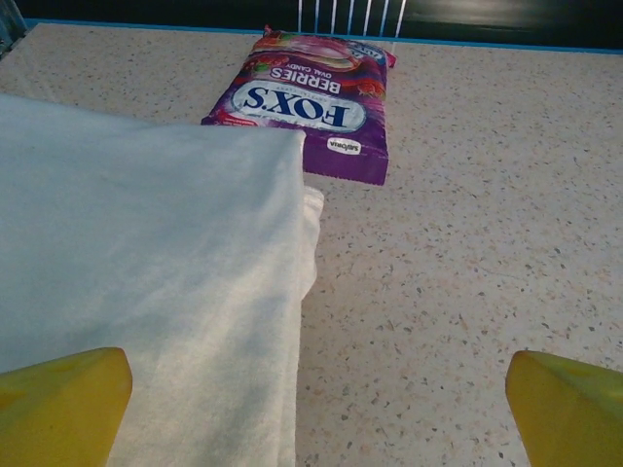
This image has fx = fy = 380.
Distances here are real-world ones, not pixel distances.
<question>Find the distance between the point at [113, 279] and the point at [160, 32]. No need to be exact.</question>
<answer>Around 14 inches.</answer>
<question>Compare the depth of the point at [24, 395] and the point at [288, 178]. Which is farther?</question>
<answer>The point at [288, 178].</answer>
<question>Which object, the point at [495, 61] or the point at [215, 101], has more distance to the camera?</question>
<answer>The point at [495, 61].</answer>
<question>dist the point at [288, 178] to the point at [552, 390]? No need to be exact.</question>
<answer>Around 5 inches.</answer>
